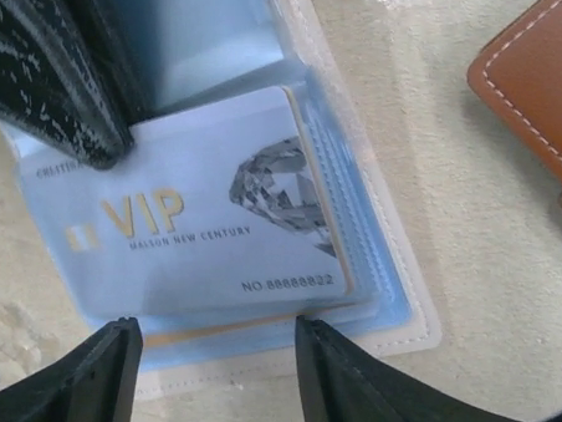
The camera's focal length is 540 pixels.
- point column 236, row 310 distance from lens (meters): 0.156
- more distant of point column 15, row 228 / point column 553, row 227: point column 15, row 228
- measured distance point column 98, row 248 to point column 236, row 310 (meters): 0.044
- distance camera to point column 41, row 178 (meters): 0.149
- range to point column 173, row 304 (meters): 0.152
- farther from viewpoint point column 98, row 248 vs point column 115, row 407: point column 98, row 248
